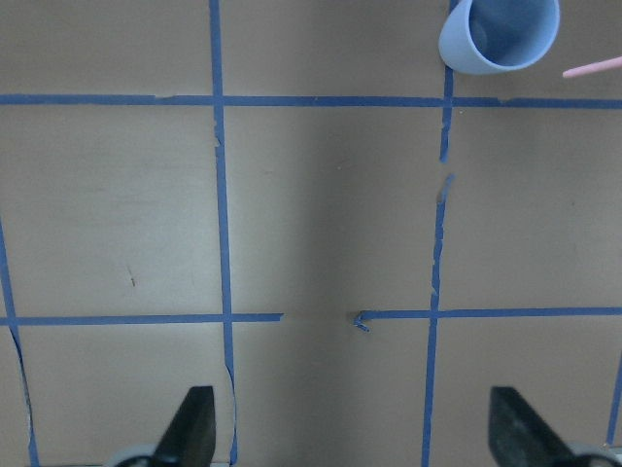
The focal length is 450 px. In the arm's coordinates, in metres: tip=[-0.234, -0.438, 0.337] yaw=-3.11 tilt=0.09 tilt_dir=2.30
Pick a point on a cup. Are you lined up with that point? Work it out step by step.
Cup: pixel (489, 36)
Going straight down, the gripper lands at: (309, 231)
Gap right in the picture: about 0.189 m
Gap up in the picture: about 0.199 m
Picture right, in the arm's axes = (cos(yaw), sin(yaw)) = (cos(-3.11), sin(-3.11)) = (-1.000, -0.032)
Picture up, in the arm's axes = (-sin(yaw), cos(yaw)) = (0.032, -1.000)
Move = gap right * picture right + gap up * picture up = 0.189 * (-1.000, -0.032) + 0.199 * (0.032, -1.000) = (-0.183, -0.205) m
Goal = tip + move = (-0.234, -0.438) + (-0.183, -0.205) = (-0.417, -0.643) m
Length of the move = sqrt((-0.183)^2 + (-0.205)^2) = 0.275 m
Lined up (within 0.02 m)? 0.275 >= 0.02, so no
